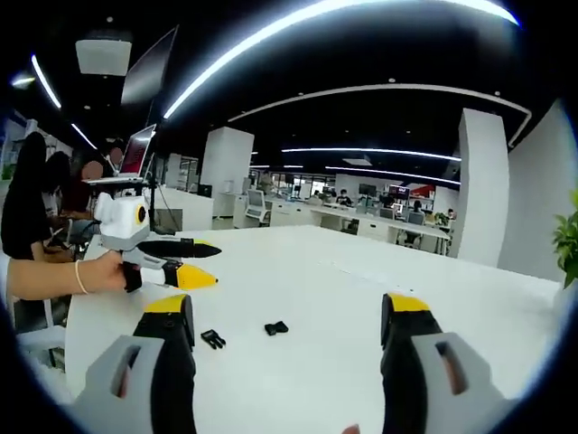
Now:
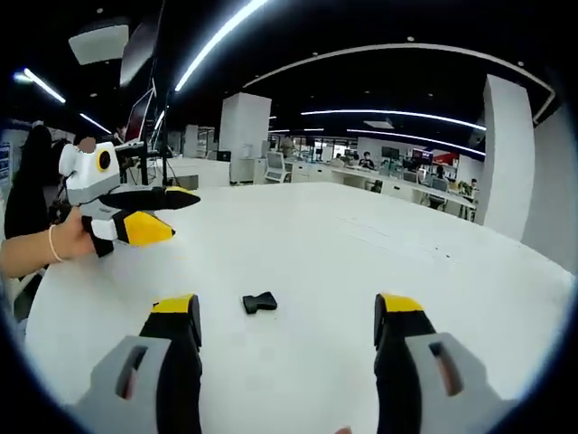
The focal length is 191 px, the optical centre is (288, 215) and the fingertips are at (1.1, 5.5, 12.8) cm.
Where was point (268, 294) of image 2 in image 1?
[281, 322]
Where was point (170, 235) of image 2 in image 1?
[213, 282]
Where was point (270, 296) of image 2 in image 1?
[282, 323]
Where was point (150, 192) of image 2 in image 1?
[179, 242]
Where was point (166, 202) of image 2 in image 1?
[193, 252]
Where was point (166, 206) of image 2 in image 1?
[193, 255]
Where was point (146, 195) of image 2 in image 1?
[176, 245]
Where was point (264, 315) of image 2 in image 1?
[279, 336]
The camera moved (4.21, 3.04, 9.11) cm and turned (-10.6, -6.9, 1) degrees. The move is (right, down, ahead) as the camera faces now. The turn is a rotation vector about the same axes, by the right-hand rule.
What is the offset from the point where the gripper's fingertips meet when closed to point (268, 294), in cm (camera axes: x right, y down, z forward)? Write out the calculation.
Same point in image 1: (281, 322)
Lens distortion: noticeable, but triangulation still works here
Without the rotation = (281, 322) rotated by (10.6, 6.9, -1) degrees = (305, 280)
Disparity in x = 305 - 268 = 37 px
Pixels from centre = 305 - 288 = 17 px
Depth = (focal length · move right - pixels from centre · move ahead) / disparity = (191 · 4.21 - 17 · 9.11) / 37 = (804.11 - 154.87) / 37 = 649.24 / 37 = 17.5 cm
Right of the camera ≈ -2.0 cm
Down from the camera ≈ 7.8 cm
Offset = (right, down, depth) - fingertips = (-2.0, 7.8, 17.5) - (1.1, 5.5, 12.8) = (-3.1, 2.3, 4.7) cm
Would closing now pinch that exact spot? no
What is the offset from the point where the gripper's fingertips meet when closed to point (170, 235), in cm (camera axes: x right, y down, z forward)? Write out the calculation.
Same point in image 1: (213, 282)
Lens distortion: too large to triangulate
Depth ≈ 14.3 cm
Right of the camera ≈ -10.3 cm
Down from the camera ≈ 1.7 cm
Offset = (right, down, depth) - fingertips = (-10.3, 1.7, 14.3) - (1.1, 5.5, 12.8) = (-11.4, -3.8, 1.5) cm
Would closing now pinch that exact spot? no
